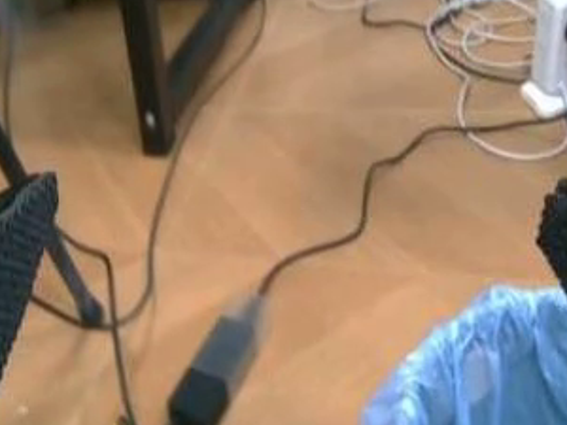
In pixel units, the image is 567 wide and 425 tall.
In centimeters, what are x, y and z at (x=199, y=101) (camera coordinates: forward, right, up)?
(128.6, -17.8, 17.8)

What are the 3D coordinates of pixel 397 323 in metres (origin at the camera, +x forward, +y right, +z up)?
(0.776, 0.143, -0.104)

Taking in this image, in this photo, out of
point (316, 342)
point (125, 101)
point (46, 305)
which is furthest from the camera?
point (125, 101)

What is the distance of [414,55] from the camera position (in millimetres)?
1338

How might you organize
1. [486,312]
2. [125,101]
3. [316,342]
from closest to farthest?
[486,312] → [316,342] → [125,101]

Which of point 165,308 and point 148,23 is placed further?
point 148,23

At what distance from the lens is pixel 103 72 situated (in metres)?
1.454

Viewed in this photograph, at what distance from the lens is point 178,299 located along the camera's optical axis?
2.777 feet

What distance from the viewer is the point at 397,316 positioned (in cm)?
78.7

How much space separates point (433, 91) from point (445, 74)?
0.233 ft

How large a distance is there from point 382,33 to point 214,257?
74.0cm

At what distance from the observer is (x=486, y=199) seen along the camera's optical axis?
946mm

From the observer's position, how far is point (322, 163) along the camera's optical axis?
105.9cm

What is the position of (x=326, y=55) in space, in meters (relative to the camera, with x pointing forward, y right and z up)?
(1.385, 0.096, 0.268)

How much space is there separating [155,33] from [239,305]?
0.436 meters

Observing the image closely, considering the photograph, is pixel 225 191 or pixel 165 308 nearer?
pixel 165 308

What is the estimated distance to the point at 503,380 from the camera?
16.19 inches

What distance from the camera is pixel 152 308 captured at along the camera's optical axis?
0.834 metres

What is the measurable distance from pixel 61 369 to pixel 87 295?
0.259 feet

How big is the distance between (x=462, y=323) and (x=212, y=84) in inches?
40.33

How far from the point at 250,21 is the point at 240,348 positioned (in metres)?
0.994

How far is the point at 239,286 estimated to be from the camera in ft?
2.798

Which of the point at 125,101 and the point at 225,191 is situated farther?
the point at 125,101
